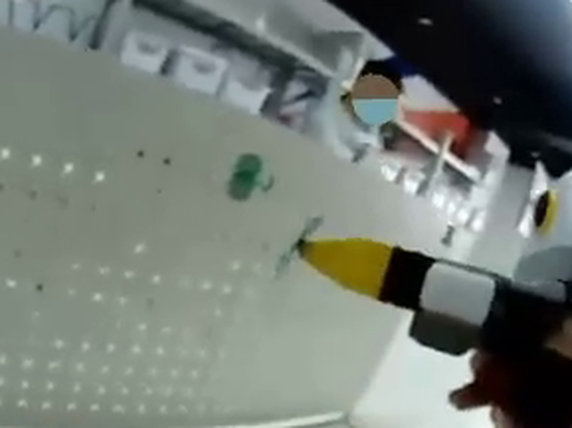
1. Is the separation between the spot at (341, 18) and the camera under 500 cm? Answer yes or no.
yes
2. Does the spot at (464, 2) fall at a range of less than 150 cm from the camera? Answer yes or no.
no
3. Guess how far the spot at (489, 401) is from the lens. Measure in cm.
Looks like 18 cm.
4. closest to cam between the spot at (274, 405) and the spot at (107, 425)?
Going with the spot at (107, 425).
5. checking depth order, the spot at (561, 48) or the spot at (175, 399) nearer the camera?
The spot at (175, 399) sits closer.
